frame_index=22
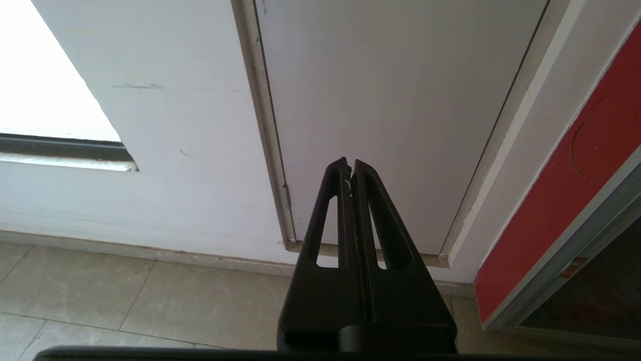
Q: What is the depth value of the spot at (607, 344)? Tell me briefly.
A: About 1016 mm from the camera.
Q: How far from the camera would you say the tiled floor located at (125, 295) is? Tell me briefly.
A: Around 1270 mm.
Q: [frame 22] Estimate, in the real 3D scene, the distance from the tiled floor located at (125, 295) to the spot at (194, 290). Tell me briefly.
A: Approximately 274 mm.
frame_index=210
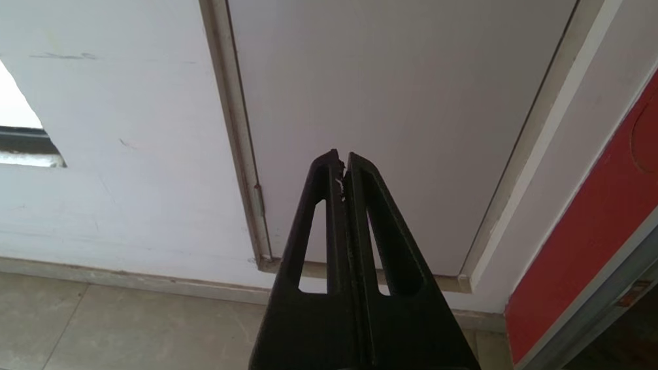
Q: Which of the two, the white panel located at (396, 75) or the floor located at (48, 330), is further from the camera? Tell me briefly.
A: Probably the floor.
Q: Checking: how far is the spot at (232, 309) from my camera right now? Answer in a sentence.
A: It's roughly 1264 mm from the lens.
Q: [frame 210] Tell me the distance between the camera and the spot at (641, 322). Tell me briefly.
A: About 805 mm from the camera.
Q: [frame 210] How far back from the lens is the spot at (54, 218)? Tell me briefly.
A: Approximately 1118 mm.
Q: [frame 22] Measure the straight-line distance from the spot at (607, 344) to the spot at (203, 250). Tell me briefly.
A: Around 1397 mm, point to point.
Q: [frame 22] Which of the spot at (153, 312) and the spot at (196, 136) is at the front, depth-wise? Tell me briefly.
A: Going with the spot at (196, 136).
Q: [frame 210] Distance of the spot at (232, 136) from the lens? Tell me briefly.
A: About 859 mm.
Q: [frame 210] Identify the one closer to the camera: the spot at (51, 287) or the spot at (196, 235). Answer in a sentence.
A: The spot at (196, 235) is in front.
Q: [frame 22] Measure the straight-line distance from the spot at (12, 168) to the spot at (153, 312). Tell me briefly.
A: Just about 683 mm.
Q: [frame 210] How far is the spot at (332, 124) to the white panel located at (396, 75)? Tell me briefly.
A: Looks like 159 mm.
